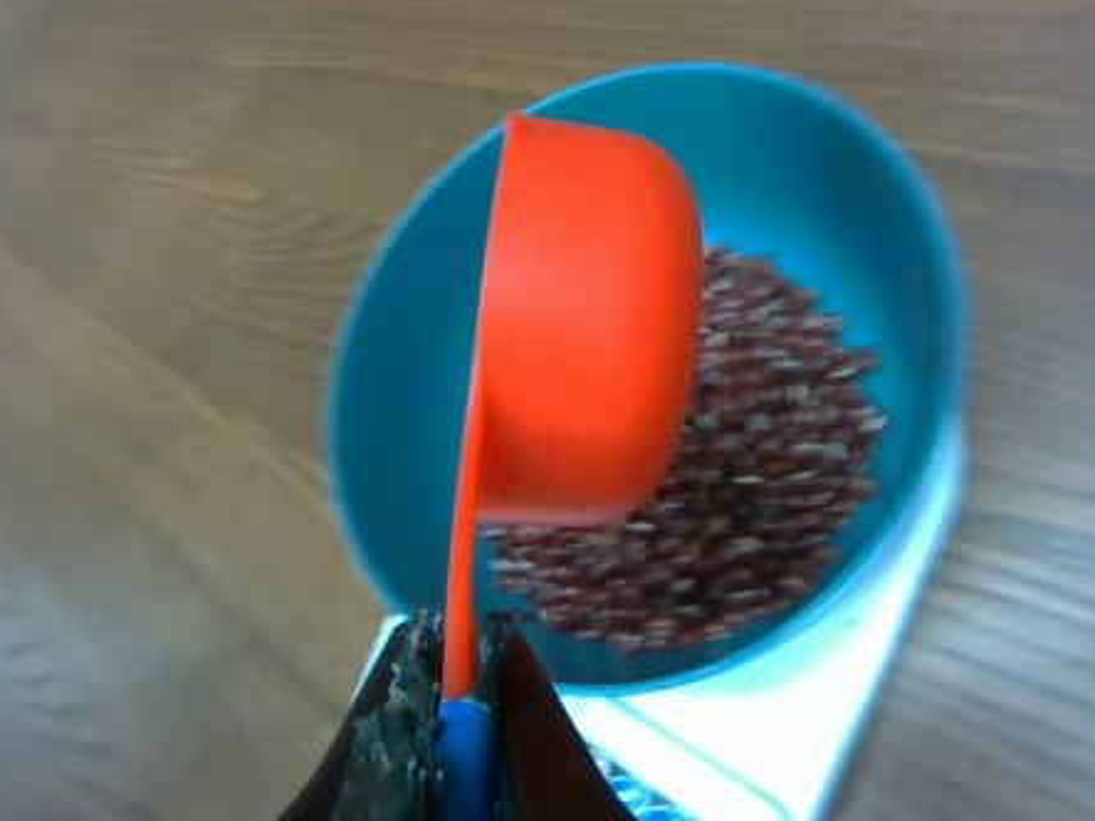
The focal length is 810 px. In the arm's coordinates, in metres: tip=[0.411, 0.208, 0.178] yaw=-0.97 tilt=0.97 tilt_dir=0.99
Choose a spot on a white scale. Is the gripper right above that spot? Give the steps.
White scale: at (676, 735)
Where the gripper would land: (758, 718)
Offset right in the picture ≈ -0.025 m
Offset up in the picture ≈ -0.005 m
Picture right, in the arm's axes = (cos(yaw), sin(yaw)) = (cos(-0.97), sin(-0.97)) = (0.565, -0.825)
Picture up, in the arm's axes = (-sin(yaw), cos(yaw)) = (0.825, 0.565)
Move = offset right × picture right + offset up × picture up = -0.025 × (0.565, -0.825) + (-0.005) × (0.825, 0.565) = (-0.018, 0.018) m
Target = tip + move = (0.411, 0.208) + (-0.018, 0.018) = (0.393, 0.226) m
Length of the move = √((-0.018)² + 0.018²) = 0.025 m
Lined up (within 0.02 m)? 0.025 ≥ 0.02, so no
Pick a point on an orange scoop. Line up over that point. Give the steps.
Orange scoop: at (589, 317)
Where the gripper would land: (758, 718)
Offset right in the picture ≈ 0.022 m, after correcting for the viewing angle (in raw pixels, the point is left of the landing spot)
Offset up in the picture ≈ 0.034 m
Picture right, in the arm's axes = (cos(yaw), sin(yaw)) = (cos(-0.97), sin(-0.97)) = (0.565, -0.825)
Picture up, in the arm's axes = (-sin(yaw), cos(yaw)) = (0.825, 0.565)
Move = offset right × picture right + offset up × picture up = 0.022 × (0.565, -0.825) + 0.034 × (0.825, 0.565) = (0.040, 0.001) m
Target = tip + move = (0.411, 0.208) + (0.040, 0.001) = (0.451, 0.209) m
Length of the move = √(0.040² + 0.001²) = 0.040 m
Lined up to begin with (within 0.02 m)? 0.040 ≥ 0.02, so no
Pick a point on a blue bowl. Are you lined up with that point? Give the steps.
Blue bowl: at (814, 194)
Where the gripper would land: (758, 718)
Offset right in the picture ≈ 0.043 m
Offset up in the picture ≈ 0.132 m
Picture right, in the arm's axes = (cos(yaw), sin(yaw)) = (cos(-0.97), sin(-0.97)) = (0.565, -0.825)
Picture up, in the arm's axes = (-sin(yaw), cos(yaw)) = (0.825, 0.565)
Move = offset right × picture right + offset up × picture up = 0.043 × (0.565, -0.825) + 0.132 × (0.825, 0.565) = (0.133, 0.039) m
Target = tip + move = (0.411, 0.208) + (0.133, 0.039) = (0.544, 0.247) m
Length of the move = √(0.133² + 0.039²) = 0.139 m
Lined up (within 0.02 m)? 0.139 ≥ 0.02, so no
